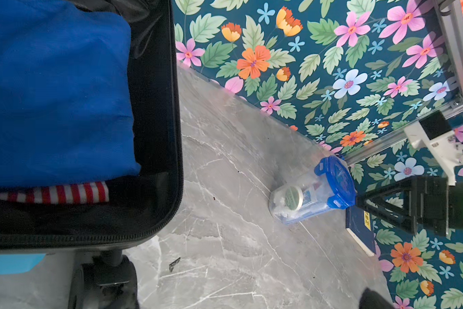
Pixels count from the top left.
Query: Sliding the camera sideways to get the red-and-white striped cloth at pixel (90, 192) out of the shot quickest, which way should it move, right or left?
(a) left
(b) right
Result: (b)
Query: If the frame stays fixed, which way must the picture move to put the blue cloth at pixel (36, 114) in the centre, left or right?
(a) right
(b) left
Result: (a)
